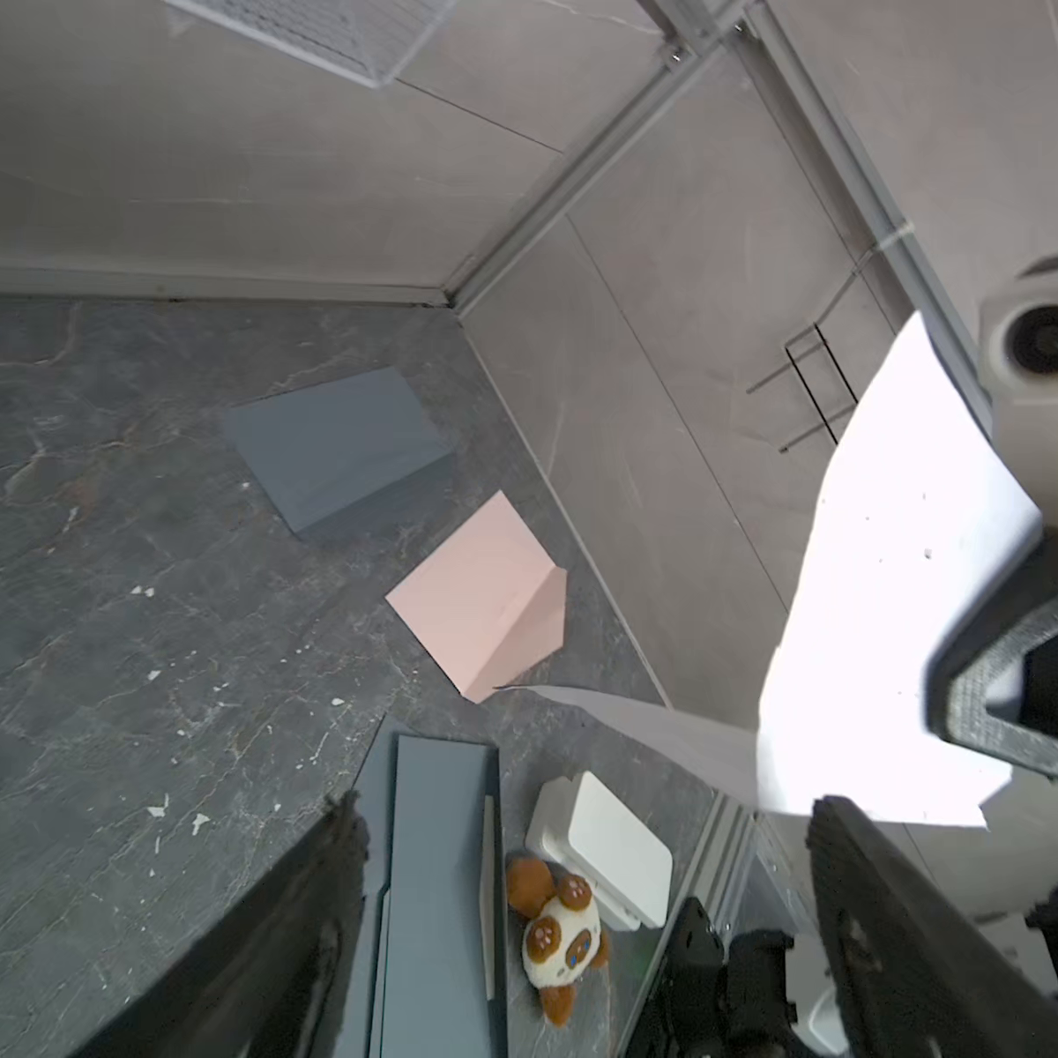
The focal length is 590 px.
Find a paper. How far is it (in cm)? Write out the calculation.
Position in the image: (481, 600)
Endpoints: (442, 544), (536, 662)
Size in the image = √((536 - 442)² + (662 - 544)²) = 151 px
Real size ≈ 14.9 cm
Distance = focal length · real size / size in the image = 590 · 14.9 / 151 = 58.2 cm
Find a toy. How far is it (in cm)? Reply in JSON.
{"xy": [564, 942], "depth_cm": 47.3}
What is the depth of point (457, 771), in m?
0.50
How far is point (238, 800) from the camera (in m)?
0.38
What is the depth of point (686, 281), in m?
0.72
